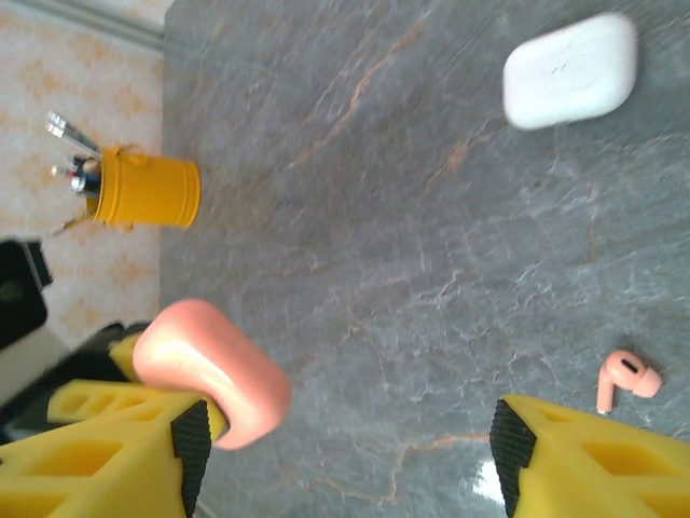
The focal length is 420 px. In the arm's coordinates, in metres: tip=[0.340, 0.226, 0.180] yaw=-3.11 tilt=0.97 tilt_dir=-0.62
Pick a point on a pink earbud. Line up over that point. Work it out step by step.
Pink earbud: pixel (623, 371)
Where the gripper would land: (608, 345)
Error right in the image: about 0.010 m
Error up in the image: about -0.009 m
Image right, in the arm's axes = (cos(yaw), sin(yaw)) = (cos(-3.11), sin(-3.11)) = (-1.000, -0.032)
Image up, in the arm's axes = (-sin(yaw), cos(yaw)) = (0.032, -1.000)
Move = error right * image right + error up * image up = 0.010 * (-1.000, -0.032) + (-0.009) * (0.032, -1.000) = (-0.010, 0.009) m
Goal = tip + move = (0.340, 0.226) + (-0.010, 0.009) = (0.330, 0.235) m
Distance to move = sqrt((-0.010)^2 + 0.009^2) = 0.013 m
Lined up before moving (within 0.02 m)? 0.013 < 0.02, so yes
